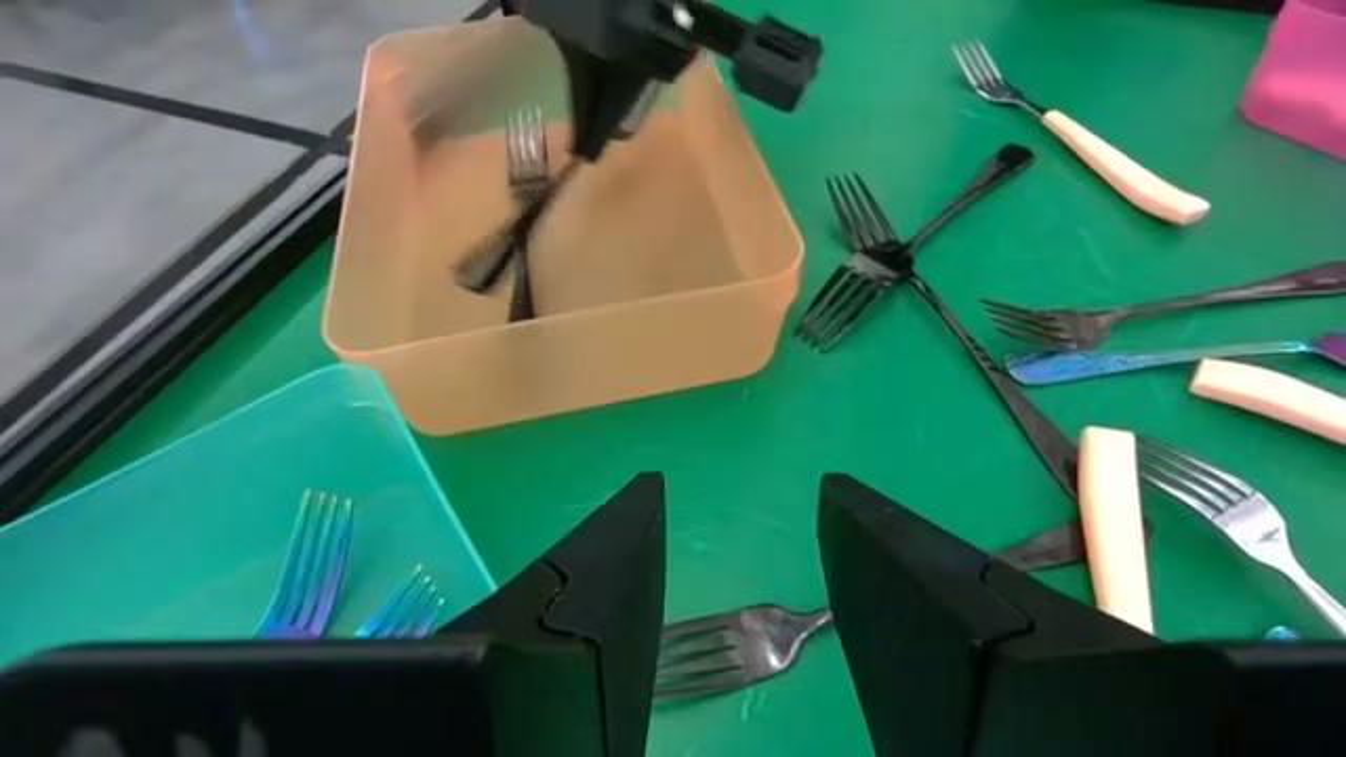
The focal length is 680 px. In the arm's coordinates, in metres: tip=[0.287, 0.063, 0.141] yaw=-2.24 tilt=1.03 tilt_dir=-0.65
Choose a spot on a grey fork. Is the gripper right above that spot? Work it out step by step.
Grey fork: pixel (726, 650)
Where the gripper would land: (728, 724)
Gap right in the picture ≈ 0.001 m
Gap up in the picture ≈ 0.023 m
Picture right, in the arm's axes = (cos(yaw), sin(yaw)) = (cos(-2.24), sin(-2.24)) = (-0.620, -0.784)
Picture up, in the arm's axes = (-sin(yaw), cos(yaw)) = (0.784, -0.620)
Move = gap right × picture right + gap up × picture up = 0.001 × (-0.620, -0.784) + 0.023 × (0.784, -0.620) = (0.017, -0.015) m
New position = tip + move = (0.287, 0.063) + (0.017, -0.015) = (0.304, 0.048) m
Length of the move = √(0.017² + (-0.015)²) = 0.023 m
Lined up (within 0.02 m)? 0.023 ≥ 0.02, so no
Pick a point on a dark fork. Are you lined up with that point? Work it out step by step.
Dark fork: pixel (1067, 329)
Where the gripper would land: (728, 724)
Gap right in the picture ≈ 0.166 m
Gap up in the picture ≈ 0.167 m
Picture right, in the arm's axes = (cos(yaw), sin(yaw)) = (cos(-2.24), sin(-2.24)) = (-0.620, -0.784)
Picture up, in the arm's axes = (-sin(yaw), cos(yaw)) = (0.784, -0.620)
Move = gap right × picture right + gap up × picture up = 0.166 × (-0.620, -0.784) + 0.167 × (0.784, -0.620) = (0.028, -0.234) m
New position = tip + move = (0.287, 0.063) + (0.028, -0.234) = (0.315, -0.171) m
Length of the move = √(0.028² + (-0.234)²) = 0.236 m
Lined up (within 0.02 m)? 0.236 ≥ 0.02, so no
